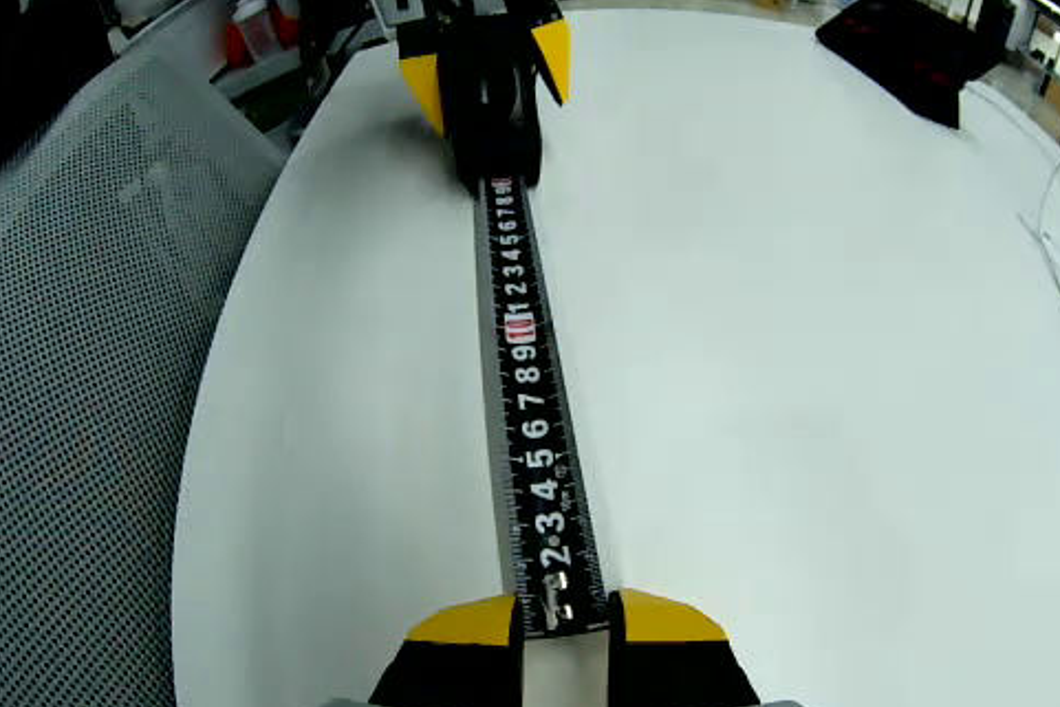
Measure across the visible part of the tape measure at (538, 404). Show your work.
True span ~ 2.6 cm
Endpoints: (490, 414), (566, 399)
Span in the image = sqrt((566 - 490)**2 + (414 - 399)**2) = 77 px
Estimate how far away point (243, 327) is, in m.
0.190
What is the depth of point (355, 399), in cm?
16.6
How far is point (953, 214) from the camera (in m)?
0.227
